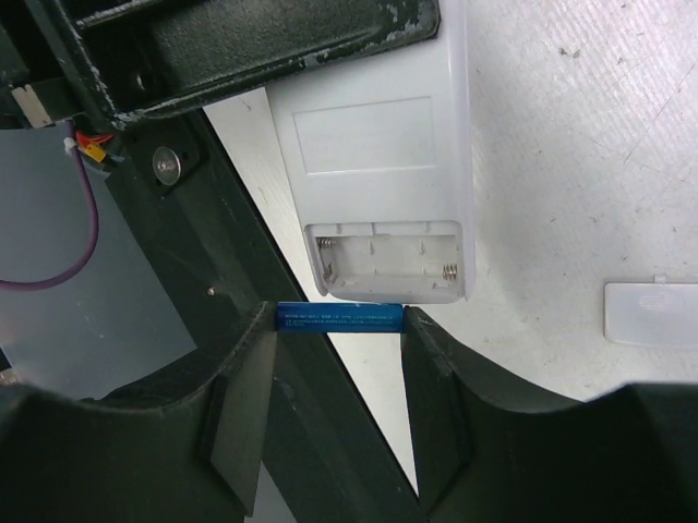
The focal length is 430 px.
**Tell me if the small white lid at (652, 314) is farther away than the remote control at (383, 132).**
yes

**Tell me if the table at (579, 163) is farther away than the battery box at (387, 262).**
yes

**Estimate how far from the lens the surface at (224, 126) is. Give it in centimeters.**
~31.3 centimeters

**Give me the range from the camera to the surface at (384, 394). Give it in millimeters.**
~312 millimeters

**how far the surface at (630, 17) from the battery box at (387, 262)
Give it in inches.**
~6.7 inches

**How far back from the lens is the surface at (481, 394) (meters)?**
~0.072 meters

